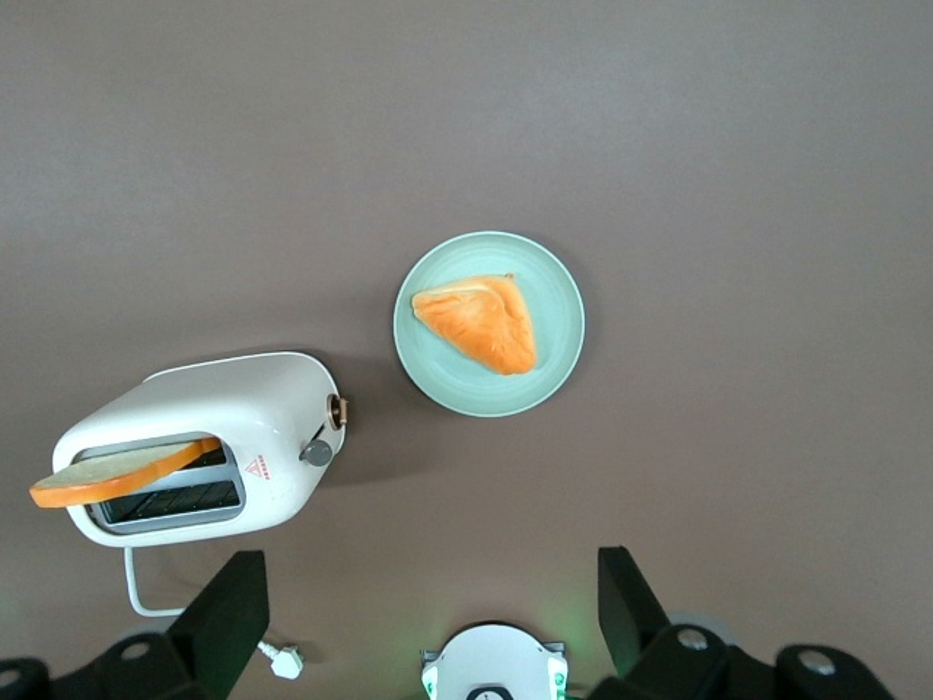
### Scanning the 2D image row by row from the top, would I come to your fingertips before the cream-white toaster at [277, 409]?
No.

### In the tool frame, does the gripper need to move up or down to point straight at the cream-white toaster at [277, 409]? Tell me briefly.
Move down.

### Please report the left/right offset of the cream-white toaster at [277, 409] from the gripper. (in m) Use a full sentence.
The horizontal offset in the image from the tool tip to the cream-white toaster at [277, 409] is 0.164 meters to the left.

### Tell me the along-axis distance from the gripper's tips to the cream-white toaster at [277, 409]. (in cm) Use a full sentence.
For the fingertips to be even with the cream-white toaster at [277, 409], the arm must advance 33.7 centimeters.

